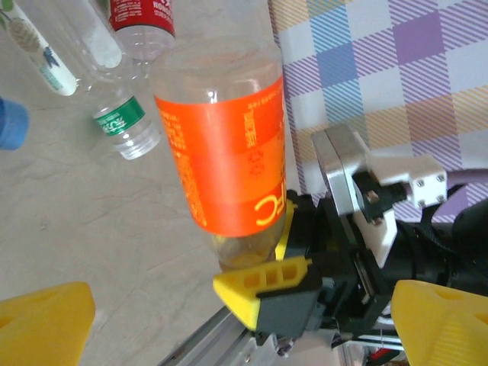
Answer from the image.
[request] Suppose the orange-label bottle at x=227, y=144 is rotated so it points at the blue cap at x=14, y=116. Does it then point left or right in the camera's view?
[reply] Left
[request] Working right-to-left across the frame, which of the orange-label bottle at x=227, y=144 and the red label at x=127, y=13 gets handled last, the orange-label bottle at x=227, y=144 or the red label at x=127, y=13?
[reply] The red label
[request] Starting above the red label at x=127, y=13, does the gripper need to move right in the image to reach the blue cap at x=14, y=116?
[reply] No
